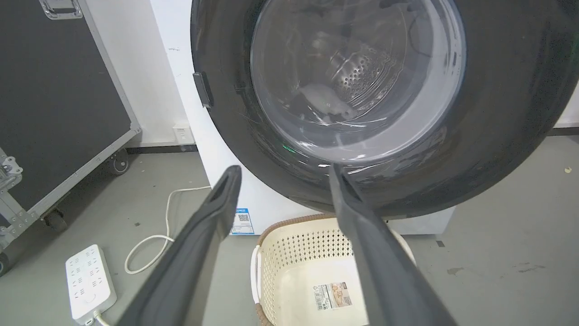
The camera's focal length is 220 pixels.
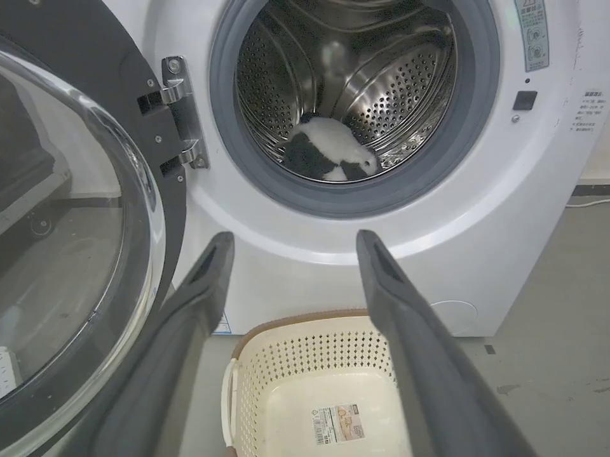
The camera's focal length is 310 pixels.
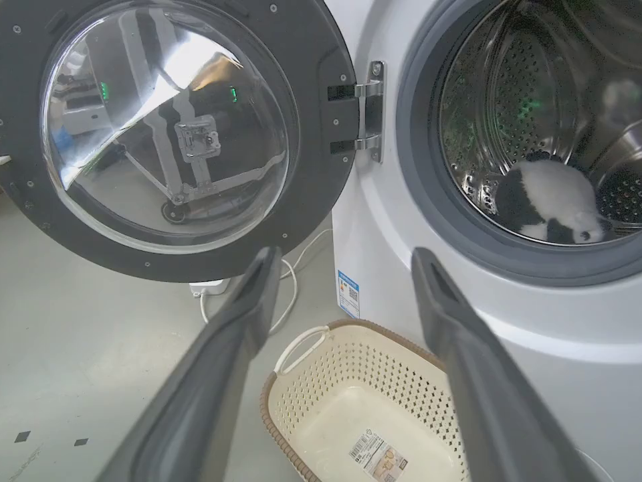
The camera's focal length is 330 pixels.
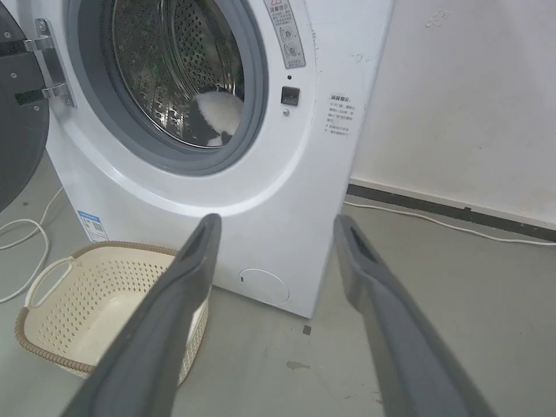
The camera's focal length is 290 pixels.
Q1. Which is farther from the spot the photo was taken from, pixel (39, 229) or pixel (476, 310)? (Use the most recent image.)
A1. pixel (39, 229)

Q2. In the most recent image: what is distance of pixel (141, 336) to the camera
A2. around 7.5 cm

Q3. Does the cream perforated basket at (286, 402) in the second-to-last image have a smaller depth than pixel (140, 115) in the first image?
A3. yep

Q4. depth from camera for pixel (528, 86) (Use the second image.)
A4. around 36.1 cm

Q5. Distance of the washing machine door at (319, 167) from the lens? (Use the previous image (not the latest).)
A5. around 48.7 cm

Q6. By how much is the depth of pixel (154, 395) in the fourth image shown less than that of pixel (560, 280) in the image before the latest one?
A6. 28.1 cm

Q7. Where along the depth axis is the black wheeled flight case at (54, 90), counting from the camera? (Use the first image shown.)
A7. around 70.4 cm

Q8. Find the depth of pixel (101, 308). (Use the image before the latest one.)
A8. around 90.0 cm

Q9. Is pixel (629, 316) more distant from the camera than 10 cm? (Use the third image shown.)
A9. yep

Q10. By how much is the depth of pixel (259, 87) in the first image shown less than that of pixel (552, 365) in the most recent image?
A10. 15.6 cm

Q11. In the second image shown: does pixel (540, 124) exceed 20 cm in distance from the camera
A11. yep

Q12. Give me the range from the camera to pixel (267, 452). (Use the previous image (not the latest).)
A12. around 53.4 cm

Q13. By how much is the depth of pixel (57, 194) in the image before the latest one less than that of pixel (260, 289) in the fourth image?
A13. 17.5 cm

